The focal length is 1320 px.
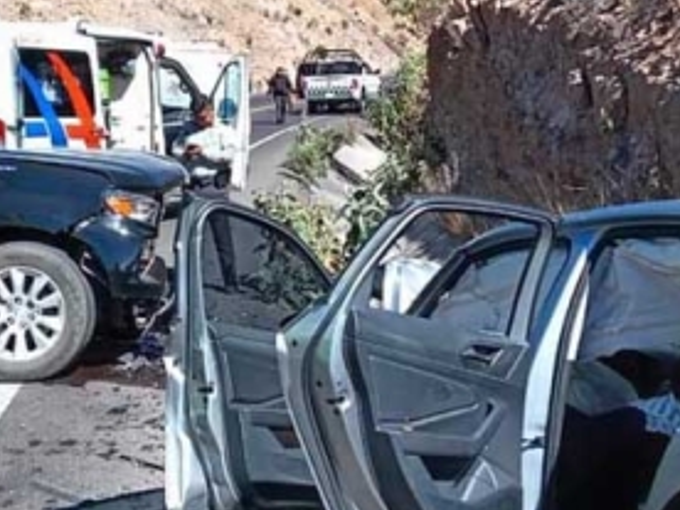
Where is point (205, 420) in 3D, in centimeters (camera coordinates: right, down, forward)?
(-42, 52, 416)

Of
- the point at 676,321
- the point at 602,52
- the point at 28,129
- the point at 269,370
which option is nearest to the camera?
the point at 676,321

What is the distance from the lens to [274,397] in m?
4.52

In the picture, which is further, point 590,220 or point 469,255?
point 469,255

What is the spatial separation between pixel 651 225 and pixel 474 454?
83cm

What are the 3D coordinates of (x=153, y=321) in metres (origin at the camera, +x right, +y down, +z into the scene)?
(-1.13, 0.40, 8.00)

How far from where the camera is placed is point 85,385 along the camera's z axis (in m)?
7.91

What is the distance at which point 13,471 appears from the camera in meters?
6.16

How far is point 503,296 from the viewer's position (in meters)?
4.64

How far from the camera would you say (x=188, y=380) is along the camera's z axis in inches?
165

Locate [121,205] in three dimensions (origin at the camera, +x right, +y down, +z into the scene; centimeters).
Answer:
(-132, -30, 791)

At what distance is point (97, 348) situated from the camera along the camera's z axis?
885 centimetres

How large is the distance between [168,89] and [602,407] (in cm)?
1507

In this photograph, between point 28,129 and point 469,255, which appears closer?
point 469,255

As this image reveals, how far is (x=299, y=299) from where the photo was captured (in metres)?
5.27

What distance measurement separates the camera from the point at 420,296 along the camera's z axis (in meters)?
4.97

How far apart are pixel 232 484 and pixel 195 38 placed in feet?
186

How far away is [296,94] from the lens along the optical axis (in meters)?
45.9

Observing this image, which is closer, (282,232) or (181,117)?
(282,232)

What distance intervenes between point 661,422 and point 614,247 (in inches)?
25.0

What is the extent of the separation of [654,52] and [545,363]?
6.63 m

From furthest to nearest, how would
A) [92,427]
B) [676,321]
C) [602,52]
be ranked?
[602,52] → [92,427] → [676,321]

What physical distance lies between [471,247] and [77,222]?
3541 millimetres
